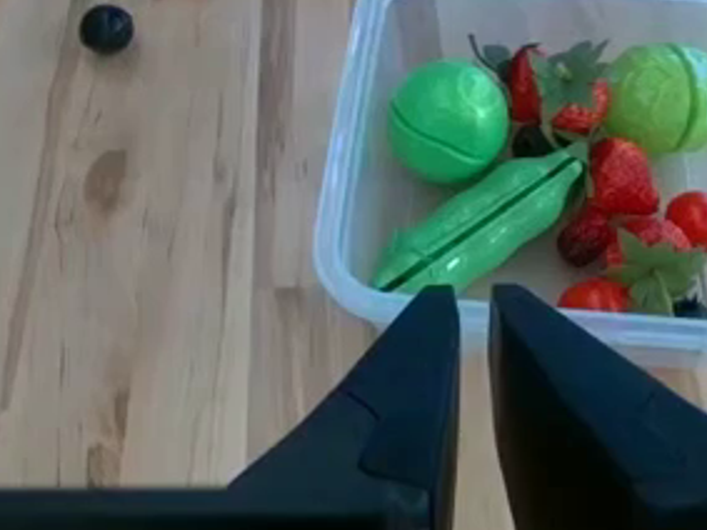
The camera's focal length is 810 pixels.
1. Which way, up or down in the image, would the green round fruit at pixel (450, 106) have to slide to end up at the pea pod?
Down.
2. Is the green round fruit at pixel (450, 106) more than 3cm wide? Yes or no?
Yes.
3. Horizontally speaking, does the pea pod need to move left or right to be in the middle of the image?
Left.
